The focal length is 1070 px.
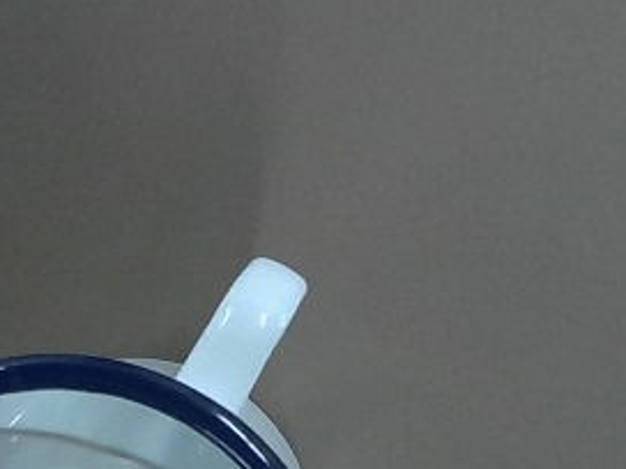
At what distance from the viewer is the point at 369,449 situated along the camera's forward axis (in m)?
0.295

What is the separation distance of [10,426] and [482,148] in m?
0.156

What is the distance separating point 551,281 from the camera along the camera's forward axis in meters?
0.297

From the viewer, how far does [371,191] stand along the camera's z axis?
298mm

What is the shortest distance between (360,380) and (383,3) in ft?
0.346

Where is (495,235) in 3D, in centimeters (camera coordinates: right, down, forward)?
(5.1, 0.0, 29.8)

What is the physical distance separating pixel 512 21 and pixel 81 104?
0.402ft

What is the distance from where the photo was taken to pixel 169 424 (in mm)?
200

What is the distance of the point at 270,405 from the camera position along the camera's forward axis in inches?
11.65

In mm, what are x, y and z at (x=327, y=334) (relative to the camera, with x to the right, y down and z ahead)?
(4, 28, 297)

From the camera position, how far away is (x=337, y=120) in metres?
0.299

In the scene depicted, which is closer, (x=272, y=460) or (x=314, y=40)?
(x=272, y=460)

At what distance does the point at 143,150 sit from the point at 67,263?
38 millimetres

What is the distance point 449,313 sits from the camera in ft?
0.974

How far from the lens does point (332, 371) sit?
29.6 cm

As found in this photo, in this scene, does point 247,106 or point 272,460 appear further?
point 247,106

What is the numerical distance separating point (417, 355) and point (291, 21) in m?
0.100

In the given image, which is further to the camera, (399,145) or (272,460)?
(399,145)

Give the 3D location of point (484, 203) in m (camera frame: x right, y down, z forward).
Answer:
(0.048, -0.009, 0.298)

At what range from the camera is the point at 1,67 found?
300 mm

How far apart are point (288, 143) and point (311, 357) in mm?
60
